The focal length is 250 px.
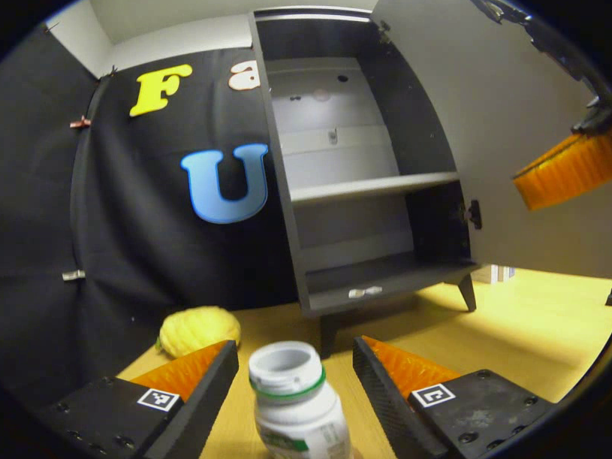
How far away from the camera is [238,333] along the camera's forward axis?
1.453 feet

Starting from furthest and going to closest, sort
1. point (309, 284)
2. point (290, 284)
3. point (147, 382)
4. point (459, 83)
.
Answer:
point (290, 284) > point (309, 284) > point (459, 83) > point (147, 382)

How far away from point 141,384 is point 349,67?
101.0cm

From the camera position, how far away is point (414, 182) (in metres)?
0.390

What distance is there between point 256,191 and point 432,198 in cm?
55.0

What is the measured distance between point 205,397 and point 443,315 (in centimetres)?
53.5

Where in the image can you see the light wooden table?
(532, 331)

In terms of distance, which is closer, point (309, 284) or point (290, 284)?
point (309, 284)

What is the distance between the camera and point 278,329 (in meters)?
0.577

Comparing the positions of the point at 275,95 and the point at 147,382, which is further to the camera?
the point at 275,95

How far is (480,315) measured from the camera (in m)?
0.396

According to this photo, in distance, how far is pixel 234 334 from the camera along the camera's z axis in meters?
0.427

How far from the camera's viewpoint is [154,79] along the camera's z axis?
73.1 centimetres

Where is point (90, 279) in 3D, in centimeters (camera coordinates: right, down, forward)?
(-83.1, 22.1, 63.4)

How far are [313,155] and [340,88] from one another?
318mm

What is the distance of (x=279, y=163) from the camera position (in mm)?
361

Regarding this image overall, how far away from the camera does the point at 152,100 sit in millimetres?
728

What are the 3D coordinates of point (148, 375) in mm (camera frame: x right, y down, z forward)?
(-76, 83, 78)
